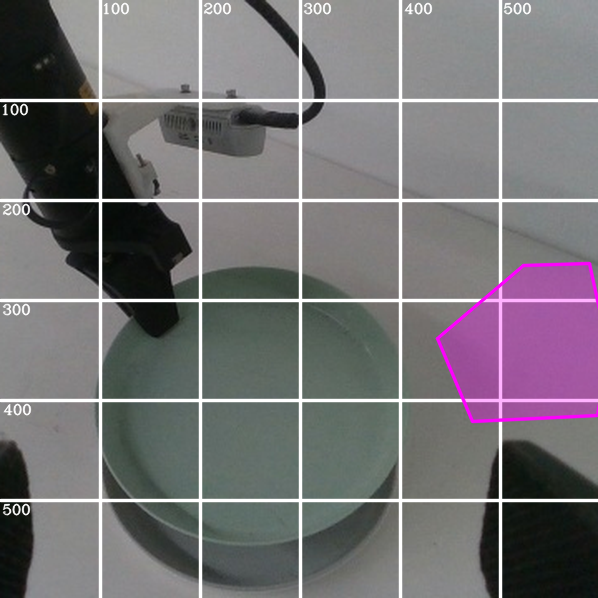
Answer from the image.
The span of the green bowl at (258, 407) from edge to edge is 0.186 m.
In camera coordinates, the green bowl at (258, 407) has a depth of 0.466 m.
